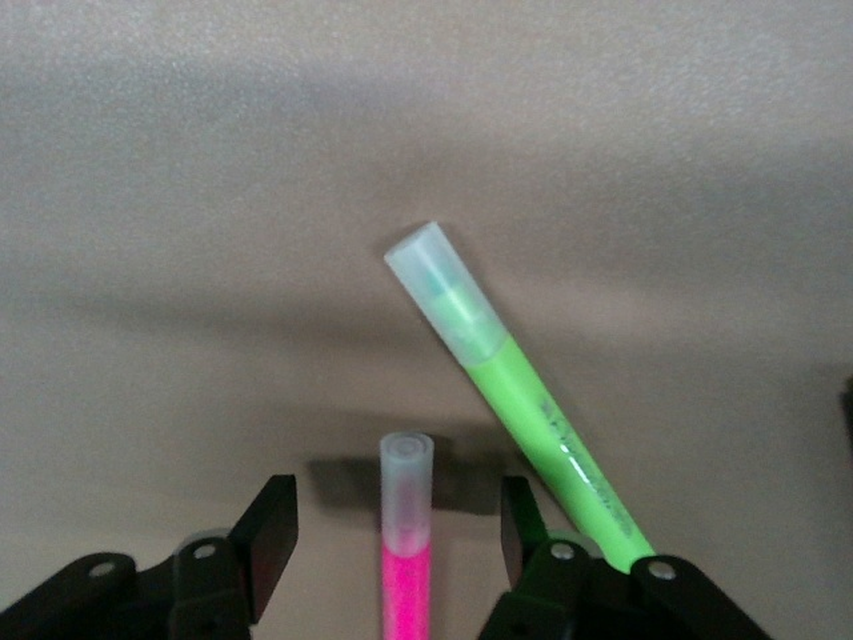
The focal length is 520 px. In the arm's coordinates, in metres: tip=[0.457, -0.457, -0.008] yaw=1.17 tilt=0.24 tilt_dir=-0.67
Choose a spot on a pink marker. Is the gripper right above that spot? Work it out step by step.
Pink marker: pixel (407, 567)
Going straight down, the gripper lands at: (398, 521)
Gap right in the picture ≈ 0.003 m
Gap up in the picture ≈ -0.012 m
Picture right, in the arm's axes = (cos(yaw), sin(yaw)) = (cos(1.17), sin(1.17)) = (0.390, 0.921)
Picture up, in the arm's axes = (-sin(yaw), cos(yaw)) = (-0.921, 0.390)
Move = gap right · picture right + gap up · picture up = 0.003 · (0.390, 0.921) + (-0.012) · (-0.921, 0.390) = (0.012, -0.002) m
Goal = tip + move = (0.457, -0.457) + (0.012, -0.002) = (0.469, -0.459) m
Length of the move = √(0.012² + (-0.002)²) = 0.012 m
Lined up (within 0.02 m)? 0.012 < 0.02, so yes
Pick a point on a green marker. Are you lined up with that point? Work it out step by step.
Green marker: pixel (533, 415)
Going straight down, the gripper lands at: (398, 521)
Gap right in the picture ≈ 0.041 m
Gap up in the picture ≈ 0.040 m
Picture right, in the arm's axes = (cos(yaw), sin(yaw)) = (cos(1.17), sin(1.17)) = (0.390, 0.921)
Picture up, in the arm's axes = (-sin(yaw), cos(yaw)) = (-0.921, 0.390)
Move = gap right · picture right + gap up · picture up = 0.041 · (0.390, 0.921) + 0.040 · (-0.921, 0.390) = (-0.021, 0.053) m
Goal = tip + move = (0.457, -0.457) + (-0.021, 0.053) = (0.436, -0.404) m
Length of the move = √((-0.021)² + 0.053²) = 0.057 m
Lined up (within 0.02 m)? 0.057 ≥ 0.02, so no
